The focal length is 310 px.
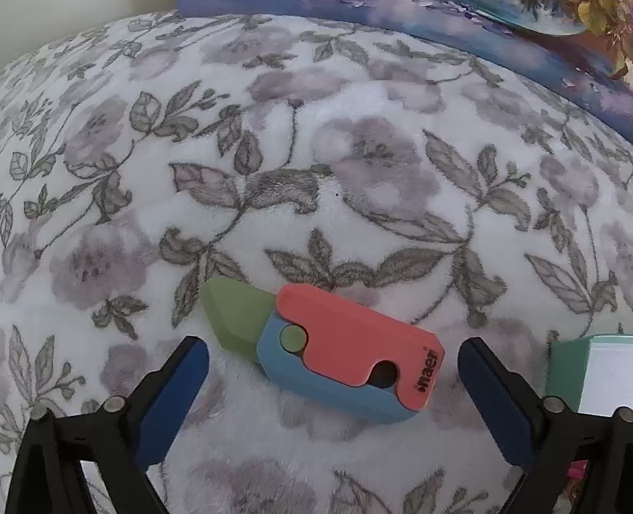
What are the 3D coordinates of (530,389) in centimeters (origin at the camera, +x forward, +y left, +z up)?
(6.9, -6.4, -4.0)

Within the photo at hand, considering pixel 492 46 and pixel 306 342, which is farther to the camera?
pixel 492 46

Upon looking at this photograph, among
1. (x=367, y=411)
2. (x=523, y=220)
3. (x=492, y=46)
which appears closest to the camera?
(x=367, y=411)

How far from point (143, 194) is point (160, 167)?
0.064ft

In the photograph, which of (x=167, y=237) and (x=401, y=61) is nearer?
(x=167, y=237)

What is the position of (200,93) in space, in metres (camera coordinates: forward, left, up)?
(0.183, 0.083, 0.114)

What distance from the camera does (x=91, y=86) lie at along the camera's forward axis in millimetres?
195

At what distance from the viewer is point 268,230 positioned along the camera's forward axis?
147 mm

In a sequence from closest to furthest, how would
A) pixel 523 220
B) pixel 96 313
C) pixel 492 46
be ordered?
pixel 96 313, pixel 523 220, pixel 492 46

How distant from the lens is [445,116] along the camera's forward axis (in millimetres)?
178

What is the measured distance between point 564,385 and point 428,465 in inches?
3.10

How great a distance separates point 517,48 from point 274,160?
0.252m

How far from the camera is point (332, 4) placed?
207 millimetres

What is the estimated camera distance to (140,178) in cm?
15.8

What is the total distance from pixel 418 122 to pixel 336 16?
148 mm

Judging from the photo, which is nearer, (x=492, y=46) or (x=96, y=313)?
(x=96, y=313)

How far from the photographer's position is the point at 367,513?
0.103m

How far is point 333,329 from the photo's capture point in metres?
0.106

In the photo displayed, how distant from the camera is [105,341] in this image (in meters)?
0.127

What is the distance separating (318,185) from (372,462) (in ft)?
0.451

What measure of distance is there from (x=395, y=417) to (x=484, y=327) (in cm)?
6.7

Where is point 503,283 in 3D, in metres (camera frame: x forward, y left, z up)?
(0.140, -0.098, -0.014)

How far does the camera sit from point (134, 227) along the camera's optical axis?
0.147m
